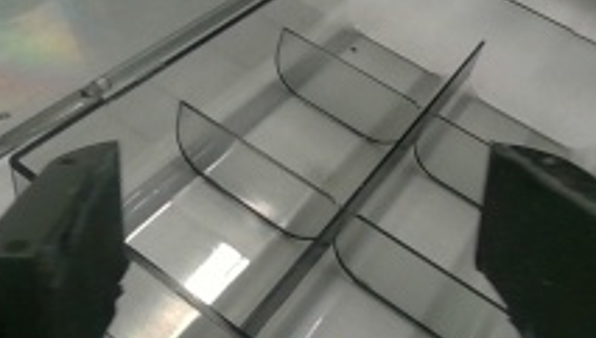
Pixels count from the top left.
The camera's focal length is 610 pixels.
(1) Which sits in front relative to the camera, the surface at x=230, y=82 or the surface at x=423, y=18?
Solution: the surface at x=230, y=82
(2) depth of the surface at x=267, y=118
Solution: 224 millimeters
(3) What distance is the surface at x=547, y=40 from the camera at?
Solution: 237 millimeters
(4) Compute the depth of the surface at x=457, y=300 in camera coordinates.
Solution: 190 millimeters
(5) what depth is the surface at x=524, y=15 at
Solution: 236 millimeters
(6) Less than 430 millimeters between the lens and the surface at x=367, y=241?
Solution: yes
